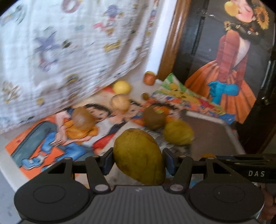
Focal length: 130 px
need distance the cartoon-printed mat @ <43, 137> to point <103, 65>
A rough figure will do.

22 cm.

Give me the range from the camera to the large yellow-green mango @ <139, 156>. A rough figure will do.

12 cm.

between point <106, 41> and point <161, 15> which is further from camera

Point <161, 15>.

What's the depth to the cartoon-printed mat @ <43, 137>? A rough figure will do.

18 cm.

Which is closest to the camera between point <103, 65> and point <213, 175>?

Point <213, 175>.

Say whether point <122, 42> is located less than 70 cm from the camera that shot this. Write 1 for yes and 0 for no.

1

